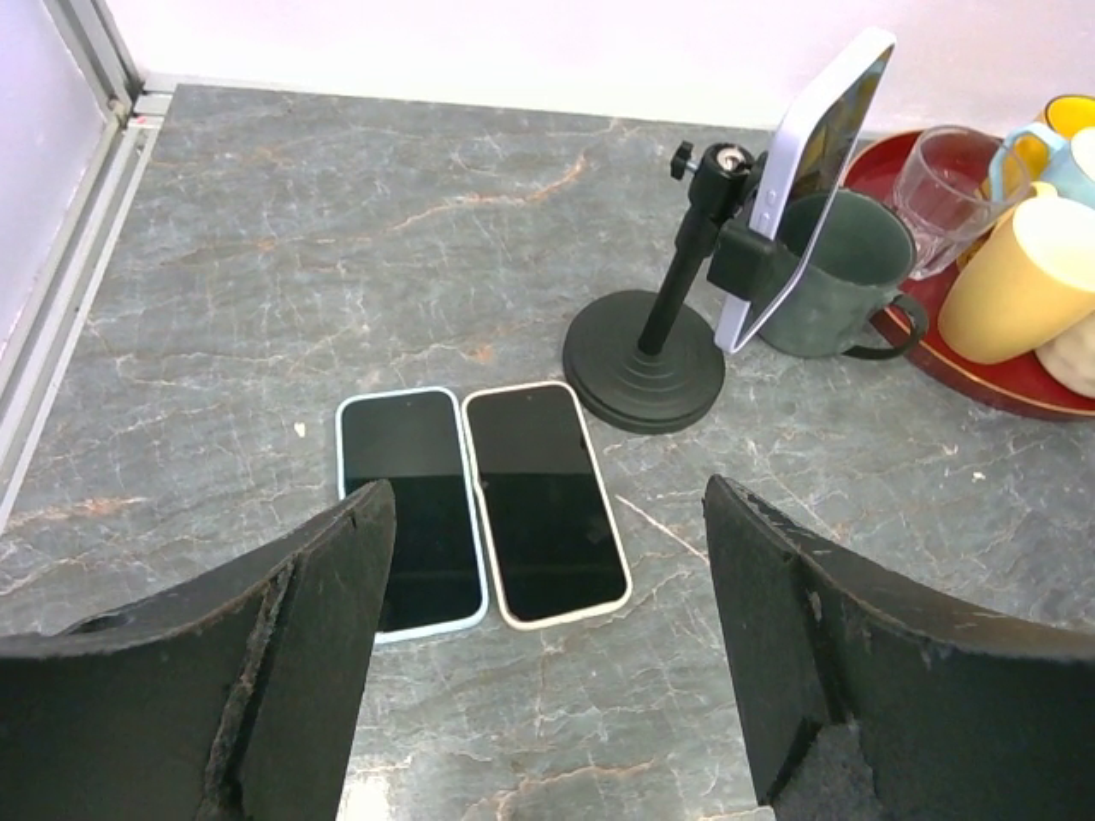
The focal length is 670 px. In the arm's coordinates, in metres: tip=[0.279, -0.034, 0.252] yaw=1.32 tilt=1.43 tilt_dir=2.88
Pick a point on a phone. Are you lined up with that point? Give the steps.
Phone: pixel (560, 572)
Spot straight below the gripper: (504, 688)
Error right in the picture ≈ 0.029 m
Error up in the picture ≈ 0.060 m
Picture right, in the arm's axes = (cos(yaw), sin(yaw)) = (cos(1.32), sin(1.32)) = (0.248, 0.969)
Picture up, in the arm's axes = (-sin(yaw), cos(yaw)) = (-0.969, 0.248)
Move = error right × picture right + error up × picture up = 0.029 × (0.248, 0.969) + 0.060 × (-0.969, 0.248) = (-0.051, 0.043) m
New position = tip + move = (0.279, -0.034) + (-0.051, 0.043) = (0.228, 0.009) m
Length of the move = √((-0.051)² + 0.043²) = 0.067 m
Lined up (within 0.02 m)? 0.067 ≥ 0.02, so no
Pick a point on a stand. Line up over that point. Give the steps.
Stand: pixel (644, 366)
Spot straight below the gripper: (504, 688)
Error right in the picture ≈ 0.083 m
Error up in the picture ≈ 0.197 m
Picture right, in the arm's axes = (cos(yaw), sin(yaw)) = (cos(1.32), sin(1.32)) = (0.248, 0.969)
Picture up, in the arm's axes = (-sin(yaw), cos(yaw)) = (-0.969, 0.248)
Move = error right × picture right + error up × picture up = 0.083 × (0.248, 0.969) + 0.197 × (-0.969, 0.248) = (-0.170, 0.129) m
New position = tip + move = (0.279, -0.034) + (-0.170, 0.129) = (0.109, 0.095) m
Length of the move = √((-0.170)² + 0.129²) = 0.213 m
Lined up before moving (within 0.02 m)? 0.213 ≥ 0.02, so no
